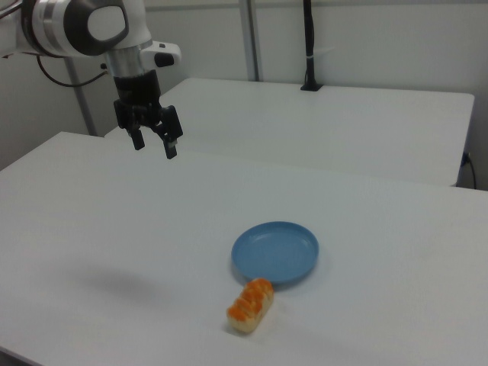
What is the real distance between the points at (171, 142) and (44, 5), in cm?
30.3
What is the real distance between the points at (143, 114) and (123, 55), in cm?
11.8
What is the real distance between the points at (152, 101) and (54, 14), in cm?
21.9
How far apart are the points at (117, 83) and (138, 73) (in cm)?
4.3
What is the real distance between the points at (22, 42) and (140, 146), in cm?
29.4
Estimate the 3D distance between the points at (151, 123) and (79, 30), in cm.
22.1
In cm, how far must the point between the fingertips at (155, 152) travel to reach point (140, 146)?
4.4
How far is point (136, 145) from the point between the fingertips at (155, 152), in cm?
4.6
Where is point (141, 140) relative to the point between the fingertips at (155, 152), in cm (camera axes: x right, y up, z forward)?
-3.3, 2.5, 2.1
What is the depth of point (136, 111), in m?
0.86
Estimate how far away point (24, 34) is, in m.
0.71
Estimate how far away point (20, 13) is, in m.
0.71
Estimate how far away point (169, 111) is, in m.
0.83
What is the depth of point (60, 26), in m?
0.67
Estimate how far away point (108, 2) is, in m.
0.69
